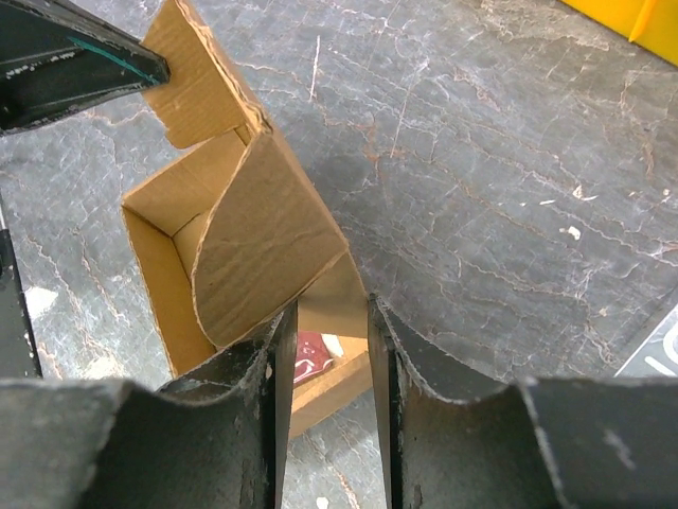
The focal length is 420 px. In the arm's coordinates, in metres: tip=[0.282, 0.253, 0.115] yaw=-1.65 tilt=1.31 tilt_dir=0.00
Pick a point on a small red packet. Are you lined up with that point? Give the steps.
Small red packet: at (314, 360)
Where the gripper would land if lowered straight down: (330, 305)
Gap right in the picture ~ -0.042 m
Gap up in the picture ~ -0.001 m
Picture right, in the arm's axes = (cos(yaw), sin(yaw)) = (cos(-1.65), sin(-1.65)) = (-0.079, -0.997)
Picture up, in the arm's axes = (-sin(yaw), cos(yaw)) = (0.997, -0.079)
Move = gap right * picture right + gap up * picture up = -0.042 * (-0.079, -0.997) + (-0.001) * (0.997, -0.079) = (0.002, 0.042) m
New position = tip + move = (0.282, 0.253) + (0.002, 0.042) = (0.284, 0.295) m
Distance to move = sqrt(0.002**2 + 0.042**2) = 0.042 m
Lined up (within 0.02 m)? 0.042 >= 0.02, so no
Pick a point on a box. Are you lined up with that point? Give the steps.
Box: at (236, 238)
Where the gripper would land if lowered straight down: (330, 305)
Gap right in the picture ~ -0.012 m
Gap up in the picture ~ 0.006 m
Picture right, in the arm's axes = (cos(yaw), sin(yaw)) = (cos(-1.65), sin(-1.65)) = (-0.079, -0.997)
Picture up, in the arm's axes = (-sin(yaw), cos(yaw)) = (0.997, -0.079)
Move = gap right * picture right + gap up * picture up = -0.012 * (-0.079, -0.997) + 0.006 * (0.997, -0.079) = (0.007, 0.011) m
New position = tip + move = (0.282, 0.253) + (0.007, 0.011) = (0.289, 0.264) m
Distance to move = sqrt(0.007**2 + 0.011**2) = 0.013 m
Lined up (within 0.02 m)? 0.013 < 0.02, so yes
